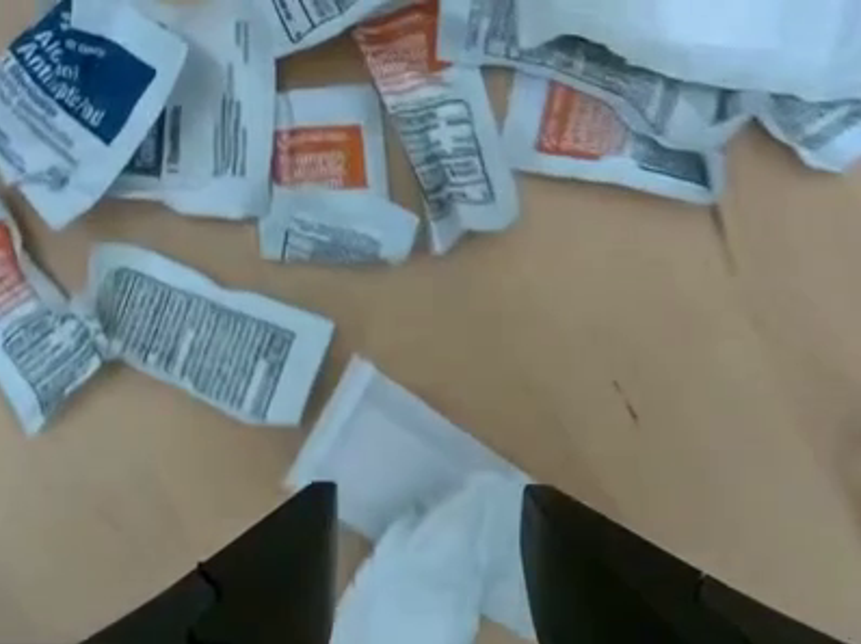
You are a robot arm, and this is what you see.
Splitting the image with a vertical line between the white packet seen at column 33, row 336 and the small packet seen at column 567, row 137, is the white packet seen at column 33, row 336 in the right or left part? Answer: left
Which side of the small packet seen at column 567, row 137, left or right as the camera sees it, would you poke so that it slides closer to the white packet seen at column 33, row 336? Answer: right
